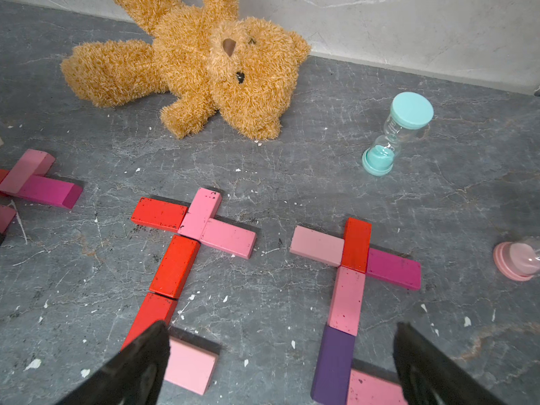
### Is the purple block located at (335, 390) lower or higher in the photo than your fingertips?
In the photo, the purple block located at (335, 390) appears lower than the fingertips.

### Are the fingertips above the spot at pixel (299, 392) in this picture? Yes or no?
Yes.

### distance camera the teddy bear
Close to 10.6 inches.

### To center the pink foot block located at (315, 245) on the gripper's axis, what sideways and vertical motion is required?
Move 1.3 inches right and 2.8 inches down.

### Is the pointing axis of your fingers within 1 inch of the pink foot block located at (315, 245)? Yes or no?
No

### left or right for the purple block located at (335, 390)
For the purple block located at (335, 390), it's right.

